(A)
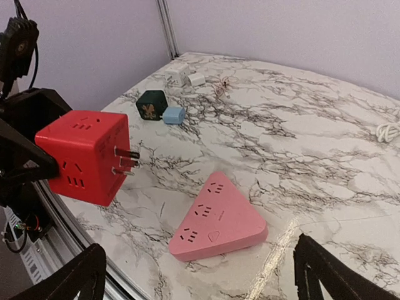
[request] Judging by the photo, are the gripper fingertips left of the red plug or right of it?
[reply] right
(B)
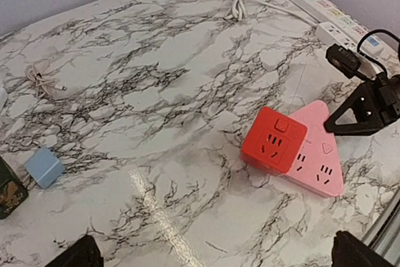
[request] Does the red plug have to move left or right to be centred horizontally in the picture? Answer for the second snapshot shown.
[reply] left
